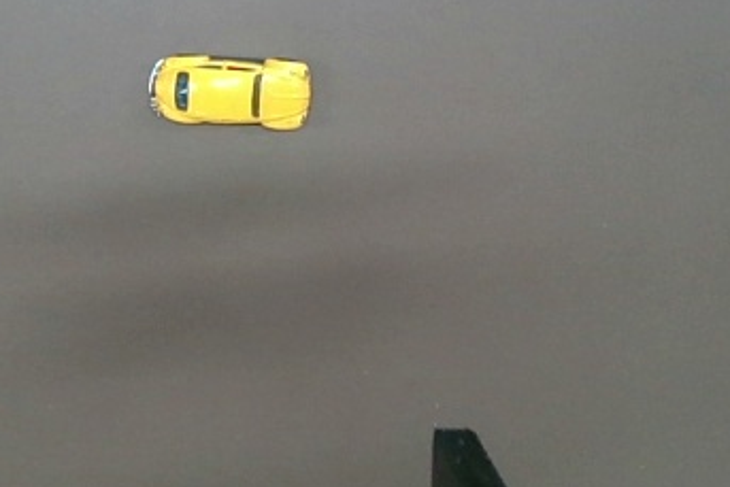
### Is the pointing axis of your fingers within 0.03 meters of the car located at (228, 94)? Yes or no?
no

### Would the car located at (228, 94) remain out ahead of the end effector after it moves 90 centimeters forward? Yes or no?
no

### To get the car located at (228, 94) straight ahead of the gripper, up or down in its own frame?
up

